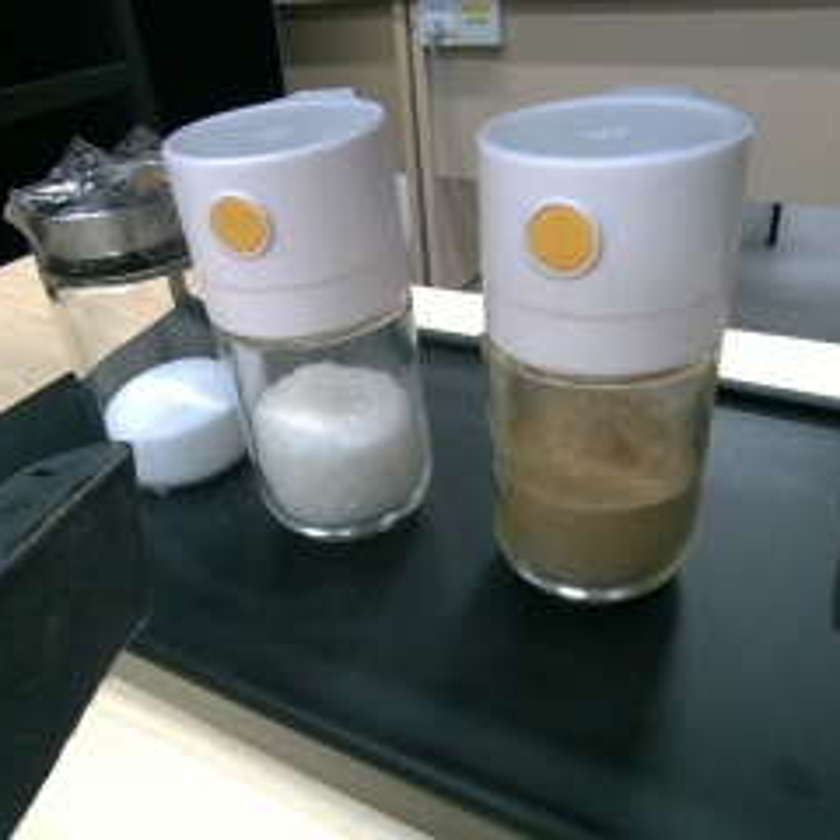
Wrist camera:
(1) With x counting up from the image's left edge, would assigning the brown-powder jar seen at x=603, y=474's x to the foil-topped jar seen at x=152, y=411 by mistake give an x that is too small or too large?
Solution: too large
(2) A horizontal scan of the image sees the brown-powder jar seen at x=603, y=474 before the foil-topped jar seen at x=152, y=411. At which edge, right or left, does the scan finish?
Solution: left
